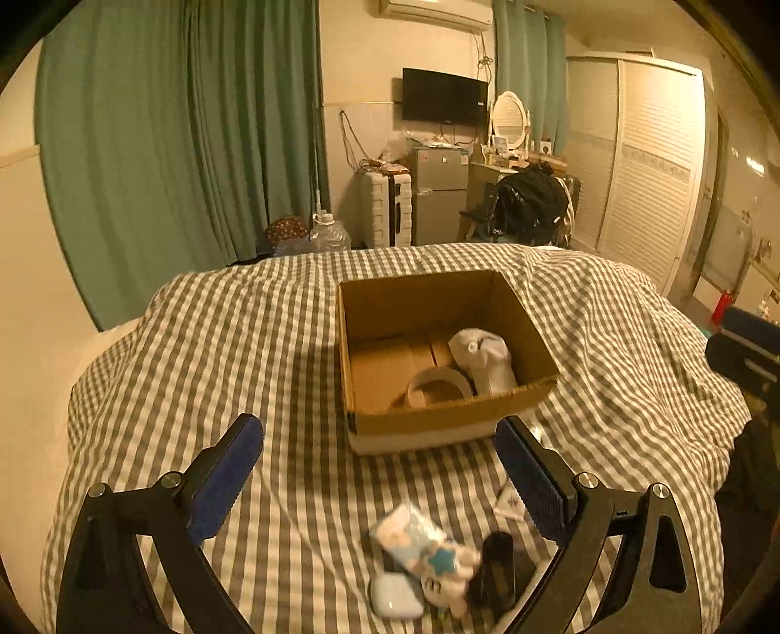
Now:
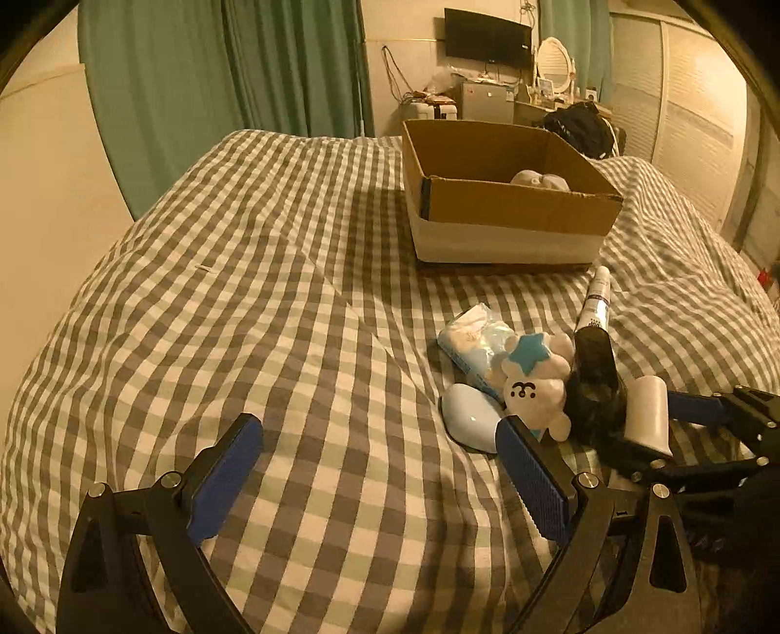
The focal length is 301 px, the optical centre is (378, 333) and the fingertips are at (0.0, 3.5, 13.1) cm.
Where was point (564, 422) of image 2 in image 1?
[462, 606]
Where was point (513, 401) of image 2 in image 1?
[426, 589]
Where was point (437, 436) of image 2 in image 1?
[361, 626]
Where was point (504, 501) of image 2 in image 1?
out of view
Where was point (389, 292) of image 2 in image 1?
[328, 483]
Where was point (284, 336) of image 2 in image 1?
[248, 564]
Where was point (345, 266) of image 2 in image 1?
[288, 459]
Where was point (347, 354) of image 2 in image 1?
[295, 574]
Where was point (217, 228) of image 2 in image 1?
[171, 437]
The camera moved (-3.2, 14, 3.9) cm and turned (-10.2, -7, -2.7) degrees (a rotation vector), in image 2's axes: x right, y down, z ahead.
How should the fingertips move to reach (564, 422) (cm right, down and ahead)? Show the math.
Match in image 1: (462, 606)
Lens distortion: too large to triangulate
Estimated depth ≈ 15.1 cm
Right of the camera ≈ 11.3 cm
Down from the camera ≈ 5.3 cm
Offset = (right, down, depth) − fingertips = (11.3, 5.3, 15.1) − (0.0, 3.5, 13.1) = (11.3, 1.8, 2.0) cm
Would the fingertips close on that exact spot? no
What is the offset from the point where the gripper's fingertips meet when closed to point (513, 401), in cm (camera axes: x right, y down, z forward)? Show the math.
Match in image 1: (426, 589)
Lens distortion: too large to triangulate
Estimated depth ≈ 17.2 cm
Right of the camera ≈ 8.5 cm
Down from the camera ≈ 4.2 cm
Offset = (right, down, depth) − fingertips = (8.5, 4.2, 17.2) − (0.0, 3.5, 13.1) = (8.5, 0.7, 4.1) cm
Would the fingertips close on that exact spot? no
